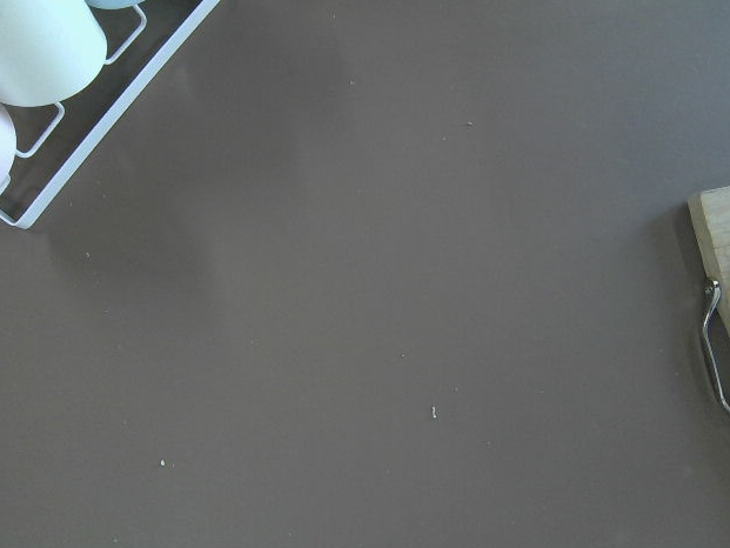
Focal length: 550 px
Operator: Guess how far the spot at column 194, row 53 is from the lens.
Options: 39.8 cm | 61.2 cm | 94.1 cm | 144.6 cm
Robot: 39.8 cm
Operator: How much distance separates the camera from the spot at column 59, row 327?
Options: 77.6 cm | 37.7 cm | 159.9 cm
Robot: 37.7 cm
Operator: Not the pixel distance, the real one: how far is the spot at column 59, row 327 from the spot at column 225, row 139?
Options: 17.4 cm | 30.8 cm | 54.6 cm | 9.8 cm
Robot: 17.4 cm
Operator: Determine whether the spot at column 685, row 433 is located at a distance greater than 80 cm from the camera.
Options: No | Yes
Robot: No
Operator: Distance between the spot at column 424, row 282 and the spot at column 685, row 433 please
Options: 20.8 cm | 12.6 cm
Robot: 20.8 cm
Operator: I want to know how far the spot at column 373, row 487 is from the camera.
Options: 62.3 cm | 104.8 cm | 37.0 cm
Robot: 37.0 cm
